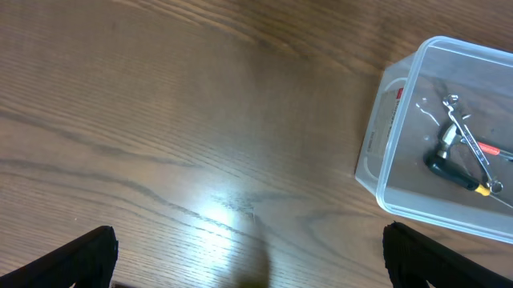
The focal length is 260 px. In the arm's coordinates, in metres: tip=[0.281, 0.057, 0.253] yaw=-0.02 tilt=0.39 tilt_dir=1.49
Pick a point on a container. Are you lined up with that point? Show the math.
Container: at (385, 152)
Spot straight below the gripper: (252, 156)
Offset right in the image ≈ 0.134 m
Offset up in the image ≈ 0.017 m
Image right, in the arm's axes = (cos(yaw), sin(yaw)) = (cos(-0.02), sin(-0.02)) = (1.000, -0.020)
Image up, in the arm's axes = (-sin(yaw), cos(yaw)) = (0.020, 1.000)
Move = offset right * image right + offset up * image up = 0.134 * (1.000, -0.020) + 0.017 * (0.020, 1.000) = (0.134, 0.014) m
New position = tip + move = (0.281, 0.057) + (0.134, 0.014) = (0.415, 0.071) m
Distance to move = sqrt(0.134^2 + 0.014^2) = 0.135 m
Lined up (within 0.02 m)? 0.135 >= 0.02, so no
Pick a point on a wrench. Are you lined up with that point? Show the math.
Wrench: at (469, 136)
Spot straight below the gripper: (252, 156)
Offset right in the image ≈ 0.300 m
Offset up in the image ≈ 0.031 m
Image right, in the arm's axes = (cos(yaw), sin(yaw)) = (cos(-0.02), sin(-0.02)) = (1.000, -0.020)
Image up, in the arm's axes = (-sin(yaw), cos(yaw)) = (0.020, 1.000)
Move = offset right * image right + offset up * image up = 0.300 * (1.000, -0.020) + 0.031 * (0.020, 1.000) = (0.301, 0.025) m
New position = tip + move = (0.281, 0.057) + (0.301, 0.025) = (0.582, 0.082) m
Distance to move = sqrt(0.301^2 + 0.025^2) = 0.302 m
Lined up (within 0.02 m)? 0.302 >= 0.02, so no
